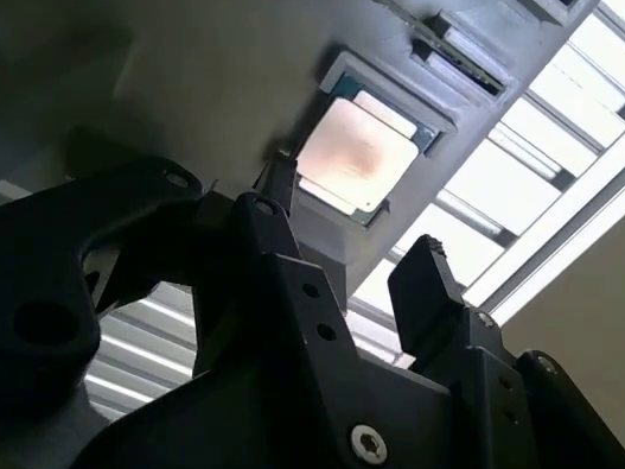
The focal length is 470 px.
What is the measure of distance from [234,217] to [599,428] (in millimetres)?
90

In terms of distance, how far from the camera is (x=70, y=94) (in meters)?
0.153

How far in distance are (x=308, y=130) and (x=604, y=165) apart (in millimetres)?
142

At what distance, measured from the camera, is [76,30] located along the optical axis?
0.606 feet

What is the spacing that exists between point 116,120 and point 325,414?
0.594ft

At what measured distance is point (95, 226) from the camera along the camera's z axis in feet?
0.269

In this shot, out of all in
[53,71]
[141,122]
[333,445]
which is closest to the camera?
[333,445]

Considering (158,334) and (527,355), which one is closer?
(527,355)

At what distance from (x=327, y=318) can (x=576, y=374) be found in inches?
66.95

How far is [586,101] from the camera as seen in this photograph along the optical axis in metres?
0.200

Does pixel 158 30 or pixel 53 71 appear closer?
pixel 53 71

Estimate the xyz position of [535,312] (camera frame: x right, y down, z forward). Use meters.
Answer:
(0.656, 0.230, 1.341)

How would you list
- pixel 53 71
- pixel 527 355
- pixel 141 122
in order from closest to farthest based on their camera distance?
pixel 527 355
pixel 53 71
pixel 141 122

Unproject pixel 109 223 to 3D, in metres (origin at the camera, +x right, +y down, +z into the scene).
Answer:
(-0.036, -0.002, 0.084)

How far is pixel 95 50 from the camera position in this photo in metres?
0.168

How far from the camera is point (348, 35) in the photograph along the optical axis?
0.183 m

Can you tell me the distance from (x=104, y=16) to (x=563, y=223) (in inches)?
8.98

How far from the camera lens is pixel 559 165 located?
0.216 metres

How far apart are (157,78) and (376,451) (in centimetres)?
17.7

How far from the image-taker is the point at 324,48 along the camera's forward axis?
18.6 cm

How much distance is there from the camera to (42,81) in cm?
13.0

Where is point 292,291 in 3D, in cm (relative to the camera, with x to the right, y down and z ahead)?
(-0.3, 1.0, 8.3)

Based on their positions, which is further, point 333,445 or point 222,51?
point 222,51
